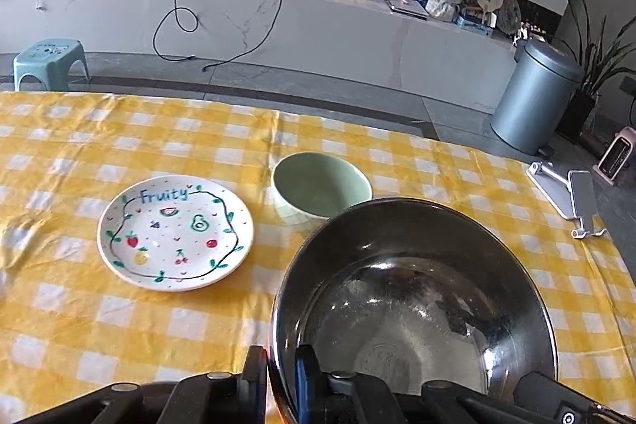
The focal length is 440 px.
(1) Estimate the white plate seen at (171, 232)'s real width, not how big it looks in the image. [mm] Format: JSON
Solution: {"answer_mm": 149}
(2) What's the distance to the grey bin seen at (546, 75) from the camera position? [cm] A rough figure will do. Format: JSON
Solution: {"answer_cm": 125}
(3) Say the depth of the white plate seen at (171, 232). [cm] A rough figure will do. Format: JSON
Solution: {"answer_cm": 41}
